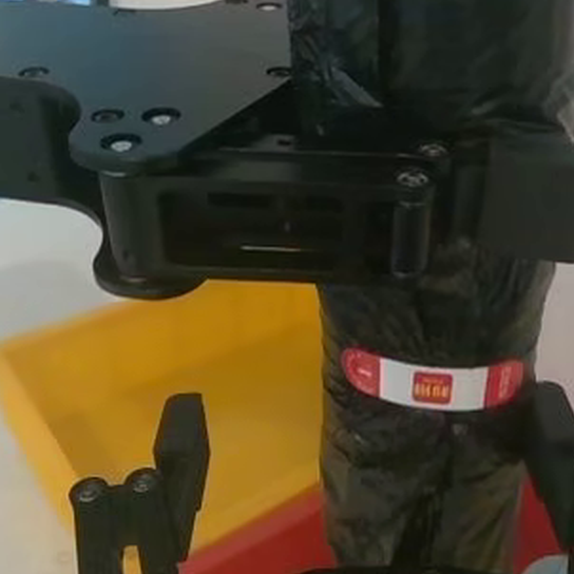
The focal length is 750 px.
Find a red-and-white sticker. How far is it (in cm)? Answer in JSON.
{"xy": [392, 381], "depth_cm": 14.2}
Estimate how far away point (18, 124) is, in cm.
13.0
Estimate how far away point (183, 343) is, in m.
0.50
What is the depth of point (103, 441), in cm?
45.6
